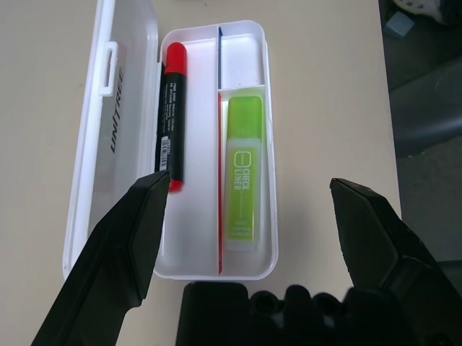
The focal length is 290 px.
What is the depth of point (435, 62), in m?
0.923
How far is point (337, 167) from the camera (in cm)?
20.0
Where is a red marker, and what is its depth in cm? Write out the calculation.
Location: (170, 129)
Opposite edges: (159, 116), (184, 117)
Apparent span = √((184 - 159)² + (117 - 116)²) = 25 px
Actual span ≈ 1.9 cm
Distance from the camera = focal length · actual span / apparent span = 290 · 1.9 / 25 = 22.0 cm
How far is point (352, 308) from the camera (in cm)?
6.0
